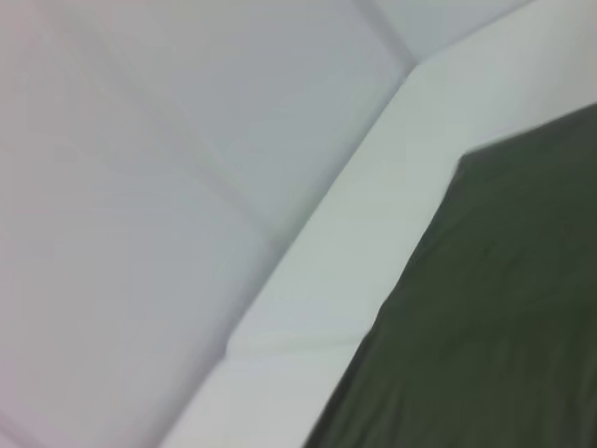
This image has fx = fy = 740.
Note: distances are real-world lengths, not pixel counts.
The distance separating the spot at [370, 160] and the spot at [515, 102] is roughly 267 mm.
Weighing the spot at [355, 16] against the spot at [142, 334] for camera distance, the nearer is the spot at [142, 334].
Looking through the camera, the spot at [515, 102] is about 839 mm away.
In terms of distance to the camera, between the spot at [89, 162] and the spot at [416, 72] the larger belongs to the spot at [416, 72].
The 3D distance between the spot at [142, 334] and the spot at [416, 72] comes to 598 mm.
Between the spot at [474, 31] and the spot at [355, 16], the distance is 184 mm.
